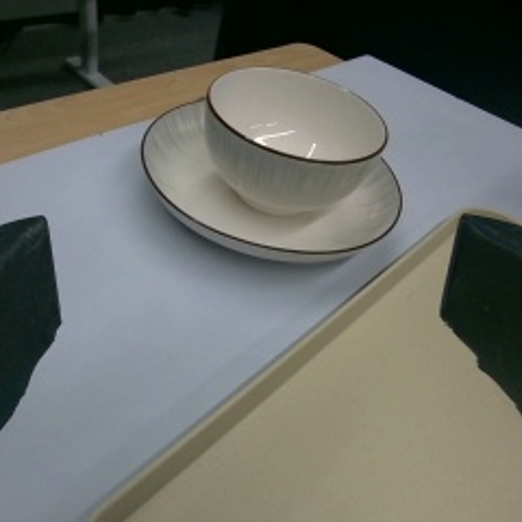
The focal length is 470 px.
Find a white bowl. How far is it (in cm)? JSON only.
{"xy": [296, 135], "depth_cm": 34.3}
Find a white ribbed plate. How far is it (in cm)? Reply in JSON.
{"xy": [325, 235], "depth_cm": 31.8}
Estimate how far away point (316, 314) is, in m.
0.278
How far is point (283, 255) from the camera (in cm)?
26.7
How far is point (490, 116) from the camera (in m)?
0.522
